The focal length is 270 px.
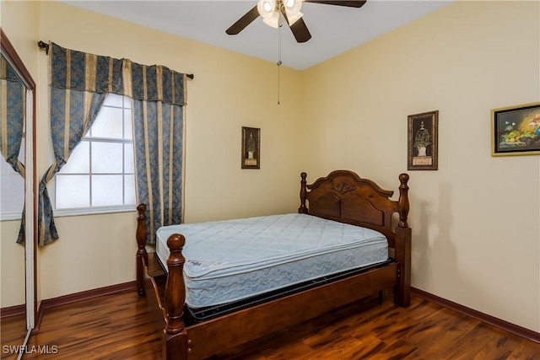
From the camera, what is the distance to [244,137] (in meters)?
3.62

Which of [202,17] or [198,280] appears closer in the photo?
[198,280]

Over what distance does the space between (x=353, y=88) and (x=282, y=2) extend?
185 cm

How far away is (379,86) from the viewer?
10.2 feet

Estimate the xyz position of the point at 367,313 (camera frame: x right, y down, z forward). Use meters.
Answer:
(0.88, 1.21, 2.42)

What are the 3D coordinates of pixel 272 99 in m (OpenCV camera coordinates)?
(0.04, -1.17, 3.92)

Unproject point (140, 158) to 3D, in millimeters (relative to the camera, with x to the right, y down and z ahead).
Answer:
(-1371, -232, 2832)

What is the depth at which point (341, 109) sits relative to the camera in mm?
3574

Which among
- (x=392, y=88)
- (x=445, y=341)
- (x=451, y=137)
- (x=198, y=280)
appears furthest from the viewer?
(x=392, y=88)

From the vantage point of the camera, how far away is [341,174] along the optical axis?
3.16 metres

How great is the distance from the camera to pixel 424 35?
2689 mm

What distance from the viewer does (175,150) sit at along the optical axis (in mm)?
3057

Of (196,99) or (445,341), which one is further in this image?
(196,99)

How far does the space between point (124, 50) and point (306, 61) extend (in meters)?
2.31

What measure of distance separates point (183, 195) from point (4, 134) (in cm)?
166

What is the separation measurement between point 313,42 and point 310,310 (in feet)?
9.63

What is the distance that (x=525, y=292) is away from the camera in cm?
208

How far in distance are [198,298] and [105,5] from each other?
2.80 m

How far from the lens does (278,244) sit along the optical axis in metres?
2.16

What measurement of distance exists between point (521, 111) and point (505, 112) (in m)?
0.10

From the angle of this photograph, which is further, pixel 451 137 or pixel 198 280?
pixel 451 137

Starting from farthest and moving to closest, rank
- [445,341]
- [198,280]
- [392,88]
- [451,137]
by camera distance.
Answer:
1. [392,88]
2. [451,137]
3. [445,341]
4. [198,280]

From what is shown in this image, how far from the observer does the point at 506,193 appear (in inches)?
85.7
